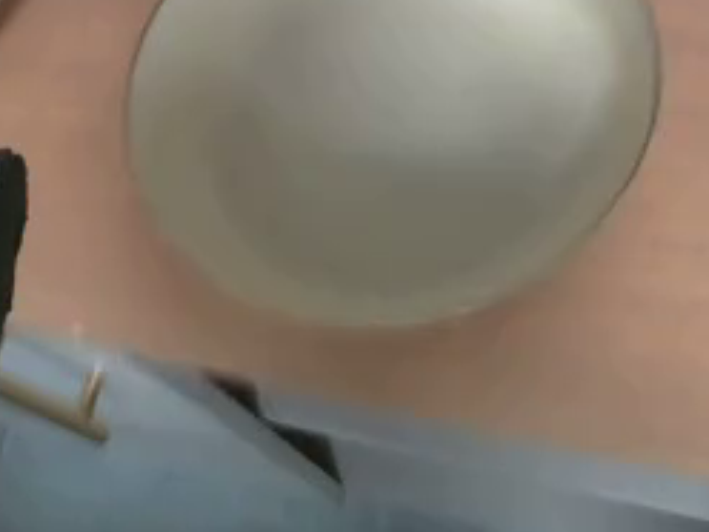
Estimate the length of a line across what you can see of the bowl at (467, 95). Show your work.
Actual size ≈ 15.5 cm
Opposite edges: (130, 95), (656, 95)
Size in the image = 656 − 130 = 526 px
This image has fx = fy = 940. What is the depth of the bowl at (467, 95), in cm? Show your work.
Distance from the camera = focal length × actual size / size in the image = 940 × 15.5 / 526 = 27.7 cm
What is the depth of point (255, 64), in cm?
30.9
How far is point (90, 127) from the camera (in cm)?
30.8
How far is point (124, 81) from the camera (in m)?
0.315
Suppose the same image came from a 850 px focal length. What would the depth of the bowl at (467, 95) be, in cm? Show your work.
Distance from the camera = focal length × actual size / size in the image = 850 × 15.5 / 526 = 25.0 cm
